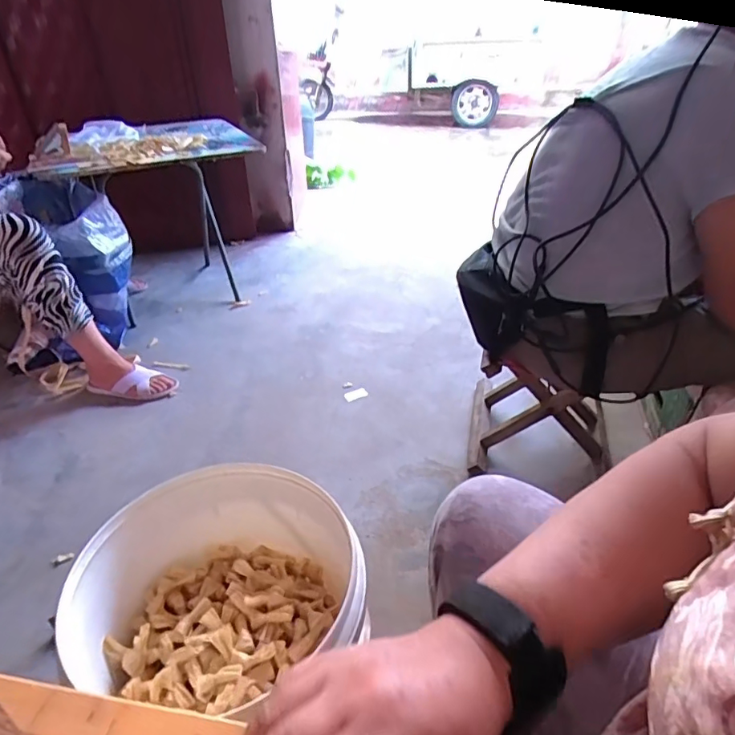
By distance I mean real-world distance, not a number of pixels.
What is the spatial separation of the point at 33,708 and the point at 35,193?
4.536 feet

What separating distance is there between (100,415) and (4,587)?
0.432 m

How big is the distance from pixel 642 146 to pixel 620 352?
0.301m

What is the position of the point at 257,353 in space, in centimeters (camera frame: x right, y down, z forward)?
(-30.2, -3.9, 142.4)

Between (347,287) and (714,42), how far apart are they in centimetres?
115.3

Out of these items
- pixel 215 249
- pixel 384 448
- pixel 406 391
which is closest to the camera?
pixel 384 448

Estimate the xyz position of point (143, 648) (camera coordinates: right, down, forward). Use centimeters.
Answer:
(-24.3, 30.4, 55.9)

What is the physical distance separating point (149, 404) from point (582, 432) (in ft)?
3.172

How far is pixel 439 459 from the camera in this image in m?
1.104

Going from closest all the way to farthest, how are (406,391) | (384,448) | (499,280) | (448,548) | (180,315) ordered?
(448,548)
(499,280)
(384,448)
(406,391)
(180,315)

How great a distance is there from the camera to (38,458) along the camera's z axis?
1.098m

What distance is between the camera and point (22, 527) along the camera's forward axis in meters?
0.953

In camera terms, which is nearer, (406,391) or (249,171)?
(406,391)

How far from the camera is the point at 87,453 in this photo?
1.105 meters

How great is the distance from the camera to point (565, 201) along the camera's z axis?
768 mm

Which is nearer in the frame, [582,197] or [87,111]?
[582,197]

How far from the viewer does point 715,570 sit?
0.238 meters

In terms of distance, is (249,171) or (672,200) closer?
(672,200)

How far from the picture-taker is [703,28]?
70.6 centimetres

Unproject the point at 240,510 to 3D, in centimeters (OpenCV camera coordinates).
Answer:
(-16.6, 18.7, 67.4)

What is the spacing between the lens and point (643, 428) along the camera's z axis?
1116 millimetres

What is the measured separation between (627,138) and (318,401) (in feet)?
2.755

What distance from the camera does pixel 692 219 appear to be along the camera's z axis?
71.0 cm
